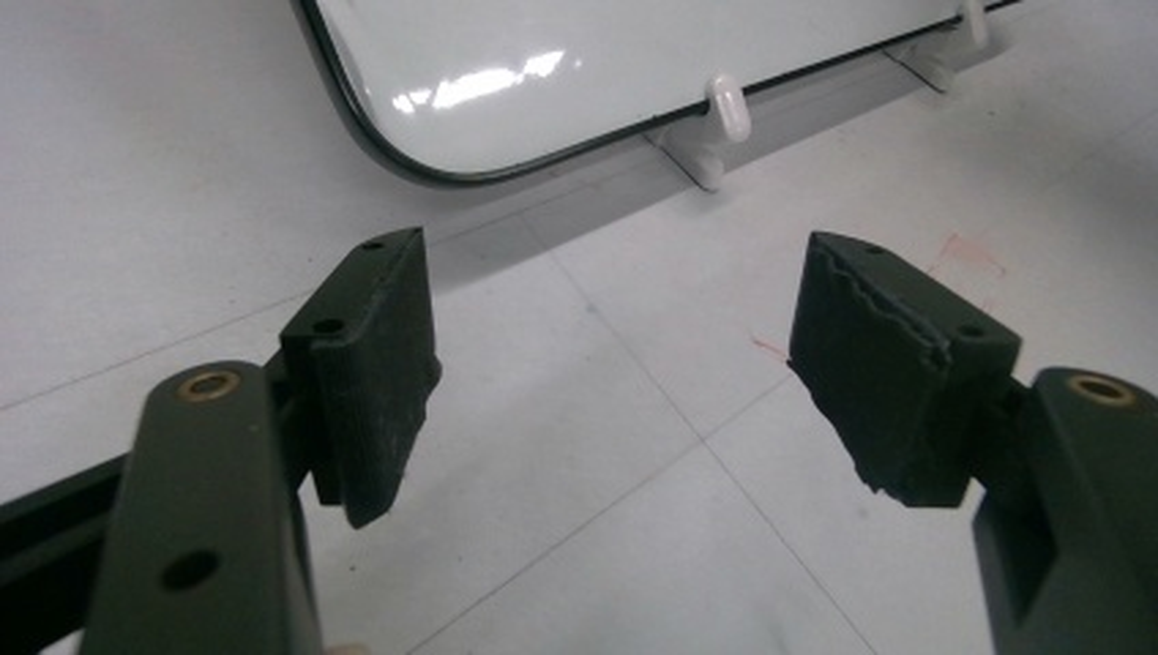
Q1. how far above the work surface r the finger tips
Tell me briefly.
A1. The drop is 5.7 cm.

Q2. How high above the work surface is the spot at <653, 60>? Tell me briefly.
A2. Its height is 4.2 cm.

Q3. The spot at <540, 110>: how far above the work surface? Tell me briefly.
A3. It's 3.8 cm up.

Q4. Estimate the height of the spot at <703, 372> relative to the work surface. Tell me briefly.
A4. It's 0.0 cm up.

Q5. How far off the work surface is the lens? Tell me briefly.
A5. It's 14.2 cm up.

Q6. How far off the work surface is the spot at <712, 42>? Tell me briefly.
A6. It's 4.3 cm up.

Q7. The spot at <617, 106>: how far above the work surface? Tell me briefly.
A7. Its height is 3.6 cm.

